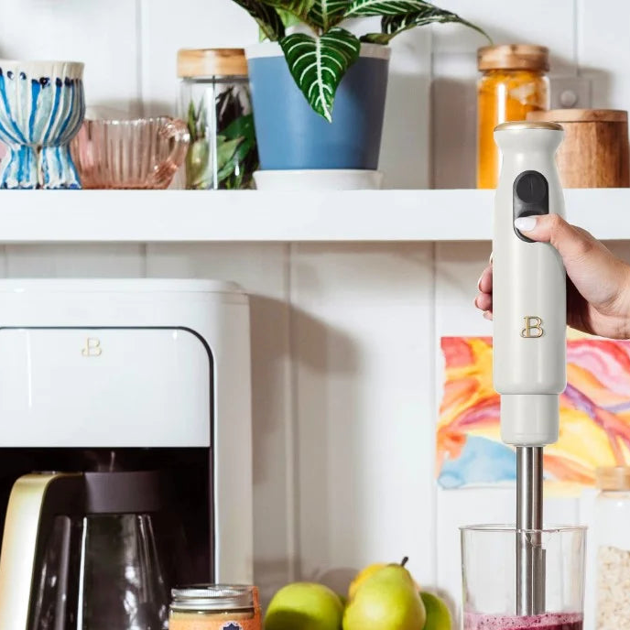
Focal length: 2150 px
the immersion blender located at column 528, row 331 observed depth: 1.37 meters
